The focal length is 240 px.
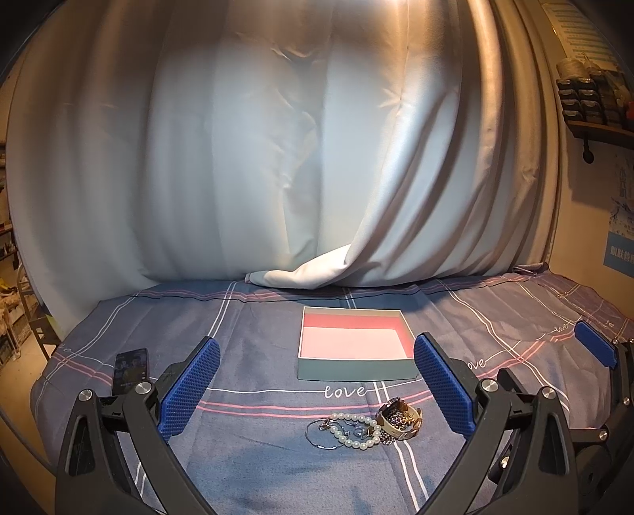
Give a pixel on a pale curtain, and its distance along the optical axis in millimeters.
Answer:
(297, 159), 499 millimeters

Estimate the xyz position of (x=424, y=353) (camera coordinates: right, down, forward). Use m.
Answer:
(0.049, 0.040, 0.099)

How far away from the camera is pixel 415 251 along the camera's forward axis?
1.804 feet

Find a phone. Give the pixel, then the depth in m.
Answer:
[131, 370], 0.304 m

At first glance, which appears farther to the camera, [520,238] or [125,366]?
[520,238]

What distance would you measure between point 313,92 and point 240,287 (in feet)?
1.696

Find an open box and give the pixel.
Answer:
(355,372)

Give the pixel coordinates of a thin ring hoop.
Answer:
(321, 436)

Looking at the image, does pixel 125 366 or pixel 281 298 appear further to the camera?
pixel 281 298

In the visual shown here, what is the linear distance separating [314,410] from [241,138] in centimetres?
49.4

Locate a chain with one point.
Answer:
(398,418)

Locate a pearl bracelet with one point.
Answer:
(357,430)

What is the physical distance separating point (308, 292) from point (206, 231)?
29.8cm

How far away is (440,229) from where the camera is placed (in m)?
0.533

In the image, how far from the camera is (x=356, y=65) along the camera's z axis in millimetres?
358

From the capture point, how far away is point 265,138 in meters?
0.450

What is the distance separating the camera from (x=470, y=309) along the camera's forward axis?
0.524 m

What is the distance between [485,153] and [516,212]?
0.316 meters

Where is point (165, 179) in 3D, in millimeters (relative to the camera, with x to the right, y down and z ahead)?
(-329, -188, 426)

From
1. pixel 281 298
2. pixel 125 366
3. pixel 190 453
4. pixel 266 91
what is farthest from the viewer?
pixel 281 298

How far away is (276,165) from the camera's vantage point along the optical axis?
503mm

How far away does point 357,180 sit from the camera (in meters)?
0.477

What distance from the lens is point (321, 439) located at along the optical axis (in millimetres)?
246
